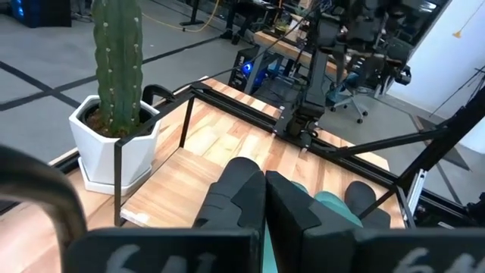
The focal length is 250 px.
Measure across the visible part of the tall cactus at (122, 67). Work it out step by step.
Physical size ~ 6.3 cm
Edge pixels: (97, 68), (140, 67)
Size in pixels = sqrt((140 - 97)**2 + (68 - 67)**2) = 43 px
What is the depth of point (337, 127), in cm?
319.1
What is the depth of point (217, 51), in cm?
427.0
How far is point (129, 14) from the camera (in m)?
0.326
